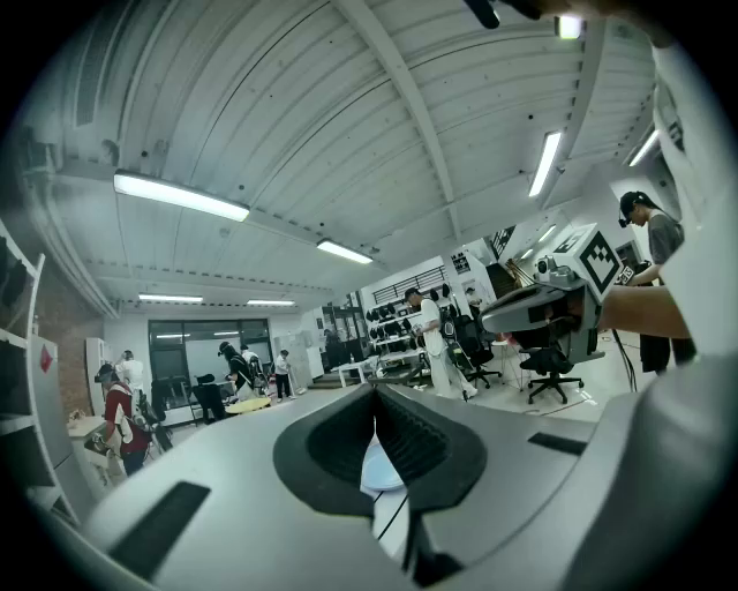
**How far is the spot at (384, 307) to the spot at (507, 402) (meters)? Answer in JSON.**
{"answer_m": 2.88}

**Give me the depth of the spot at (220, 214). Give it in meters. Answer in JSON.**
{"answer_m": 1.16}

**how far is the spot at (419, 137) from the spot at (268, 234) in real life
Give it in meters. Answer in JSON.**
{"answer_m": 2.23}

